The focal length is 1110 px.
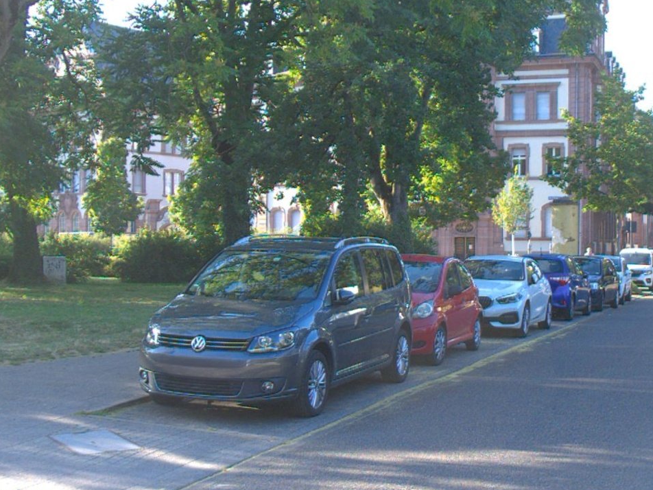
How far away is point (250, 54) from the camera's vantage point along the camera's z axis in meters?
33.2

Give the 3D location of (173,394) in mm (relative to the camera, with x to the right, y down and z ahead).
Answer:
(-1438, 1338, 10488)

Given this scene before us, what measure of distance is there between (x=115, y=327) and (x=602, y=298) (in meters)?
16.5

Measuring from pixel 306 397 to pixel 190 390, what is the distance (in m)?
1.09

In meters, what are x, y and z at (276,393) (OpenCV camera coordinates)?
(-0.46, 1.30, 10.19)

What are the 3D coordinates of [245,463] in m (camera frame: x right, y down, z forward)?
(-0.62, 1.61, 8.57)

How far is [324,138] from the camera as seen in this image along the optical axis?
29.7 meters

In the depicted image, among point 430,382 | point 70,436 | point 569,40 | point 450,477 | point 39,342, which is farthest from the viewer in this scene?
point 569,40

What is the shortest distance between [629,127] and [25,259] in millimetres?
22988

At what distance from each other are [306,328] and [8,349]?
5.80m

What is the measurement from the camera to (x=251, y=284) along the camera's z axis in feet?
41.7

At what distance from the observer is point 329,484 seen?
7.50 m

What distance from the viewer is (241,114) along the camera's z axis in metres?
34.5

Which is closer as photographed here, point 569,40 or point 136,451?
point 136,451

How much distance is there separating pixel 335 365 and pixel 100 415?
2.32 m

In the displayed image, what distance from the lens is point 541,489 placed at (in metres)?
7.21

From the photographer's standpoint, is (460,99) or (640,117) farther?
(640,117)

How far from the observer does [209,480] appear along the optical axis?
26.2ft

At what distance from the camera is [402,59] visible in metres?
26.2

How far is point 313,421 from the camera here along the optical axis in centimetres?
1040

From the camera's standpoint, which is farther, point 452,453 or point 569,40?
point 569,40

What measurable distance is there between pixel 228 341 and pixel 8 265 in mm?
33979

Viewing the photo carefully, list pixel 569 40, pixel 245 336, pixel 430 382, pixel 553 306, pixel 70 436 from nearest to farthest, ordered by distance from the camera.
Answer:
pixel 70 436
pixel 245 336
pixel 430 382
pixel 553 306
pixel 569 40
